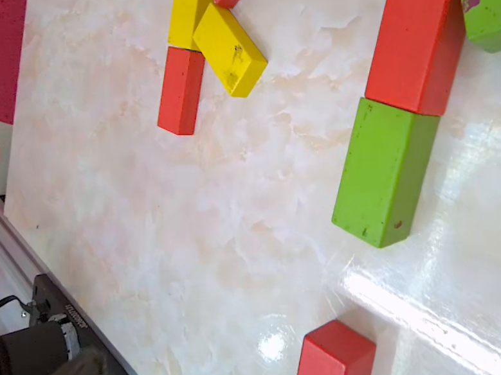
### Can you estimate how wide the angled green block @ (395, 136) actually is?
3.8 centimeters

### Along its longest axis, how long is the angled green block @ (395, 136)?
6.1 centimeters

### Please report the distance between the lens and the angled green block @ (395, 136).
19.8 centimeters

